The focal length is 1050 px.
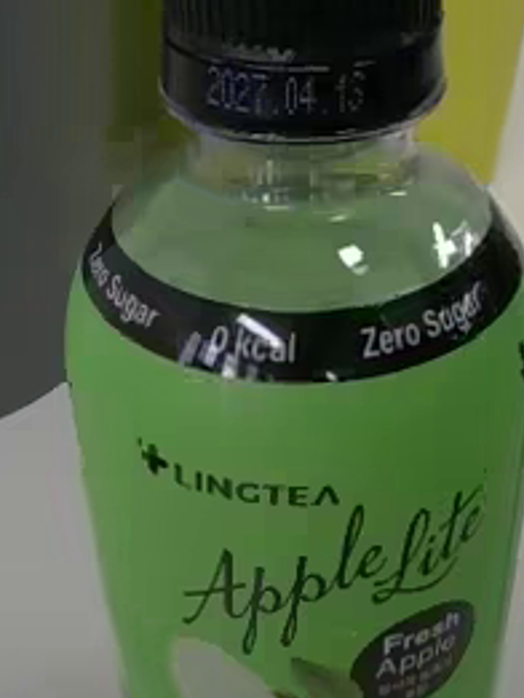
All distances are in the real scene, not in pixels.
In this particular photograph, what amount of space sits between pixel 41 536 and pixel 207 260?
0.22 metres

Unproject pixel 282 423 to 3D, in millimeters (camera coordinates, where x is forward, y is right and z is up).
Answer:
(113, 2, -8)

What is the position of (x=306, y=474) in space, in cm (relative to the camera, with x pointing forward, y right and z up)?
(11.5, 0.5, -1.4)

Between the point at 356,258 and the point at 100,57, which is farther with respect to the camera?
the point at 100,57

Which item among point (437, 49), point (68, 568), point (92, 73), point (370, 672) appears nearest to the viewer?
point (437, 49)

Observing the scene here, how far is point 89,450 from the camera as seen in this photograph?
0.430 feet

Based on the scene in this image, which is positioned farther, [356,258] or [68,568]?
[68,568]

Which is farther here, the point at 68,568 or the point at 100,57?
the point at 100,57

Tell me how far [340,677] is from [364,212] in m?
0.06

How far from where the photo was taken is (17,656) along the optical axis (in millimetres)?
280

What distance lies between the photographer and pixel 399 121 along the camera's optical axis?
0.357ft

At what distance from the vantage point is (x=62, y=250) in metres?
0.34

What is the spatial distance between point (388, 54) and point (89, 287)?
0.148ft

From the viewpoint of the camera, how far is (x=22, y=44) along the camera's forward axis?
0.29 m

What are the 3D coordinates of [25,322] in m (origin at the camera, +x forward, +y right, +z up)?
(0.345, -0.077, 0.009)

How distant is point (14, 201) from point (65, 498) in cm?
9.2

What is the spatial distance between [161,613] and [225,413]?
36 millimetres

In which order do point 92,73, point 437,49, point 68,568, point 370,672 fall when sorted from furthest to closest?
point 92,73, point 68,568, point 370,672, point 437,49

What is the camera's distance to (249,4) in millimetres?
101

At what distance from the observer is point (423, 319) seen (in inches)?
4.46

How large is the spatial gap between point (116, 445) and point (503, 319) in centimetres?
4.7

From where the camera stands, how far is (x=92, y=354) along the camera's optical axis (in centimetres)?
12.3

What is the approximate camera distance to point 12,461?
340mm
